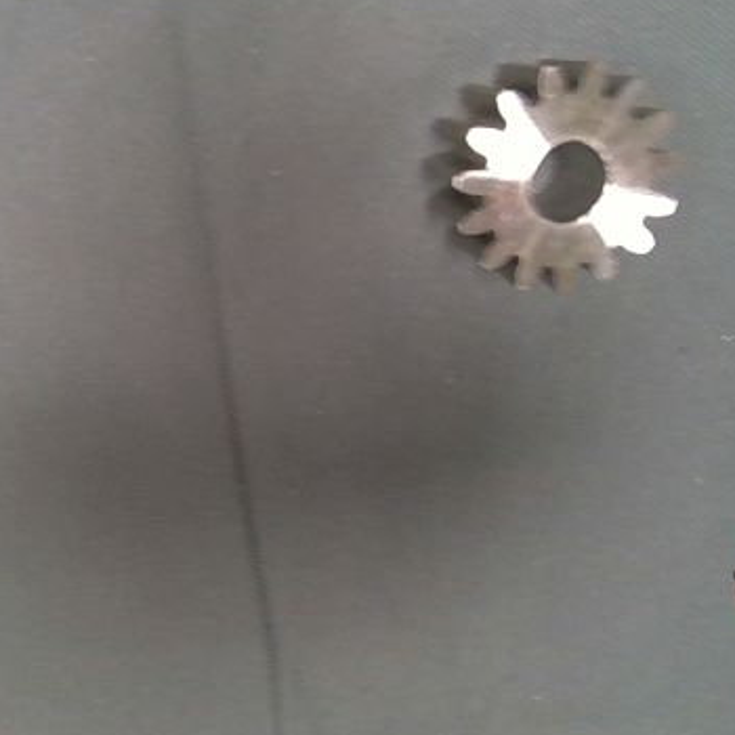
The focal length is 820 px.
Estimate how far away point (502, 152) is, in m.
0.153
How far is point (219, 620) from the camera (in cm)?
21.9
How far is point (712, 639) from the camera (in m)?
0.233
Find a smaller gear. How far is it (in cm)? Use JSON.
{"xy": [578, 120], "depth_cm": 15.1}
